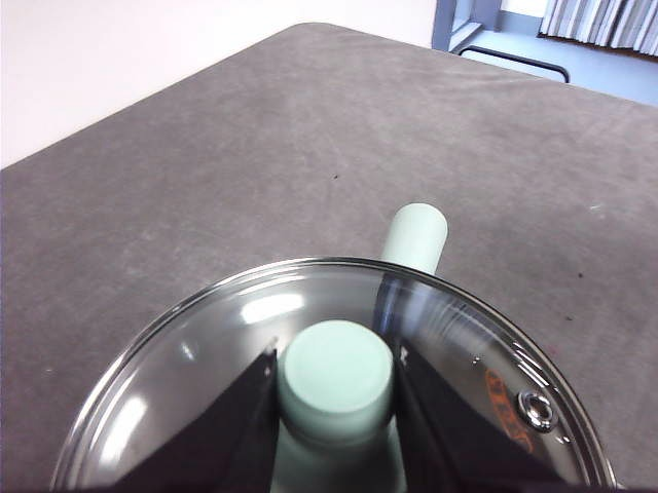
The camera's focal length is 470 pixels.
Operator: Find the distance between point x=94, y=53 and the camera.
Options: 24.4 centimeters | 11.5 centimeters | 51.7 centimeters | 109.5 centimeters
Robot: 51.7 centimeters
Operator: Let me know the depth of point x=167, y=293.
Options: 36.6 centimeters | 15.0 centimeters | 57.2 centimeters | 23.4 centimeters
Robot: 36.6 centimeters
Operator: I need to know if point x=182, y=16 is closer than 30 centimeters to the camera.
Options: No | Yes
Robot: No
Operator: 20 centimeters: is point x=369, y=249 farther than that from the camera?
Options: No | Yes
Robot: Yes
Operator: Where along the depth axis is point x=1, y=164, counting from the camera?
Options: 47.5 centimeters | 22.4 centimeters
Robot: 47.5 centimeters
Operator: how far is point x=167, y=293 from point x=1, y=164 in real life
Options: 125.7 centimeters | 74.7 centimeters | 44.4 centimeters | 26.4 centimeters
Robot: 26.4 centimeters
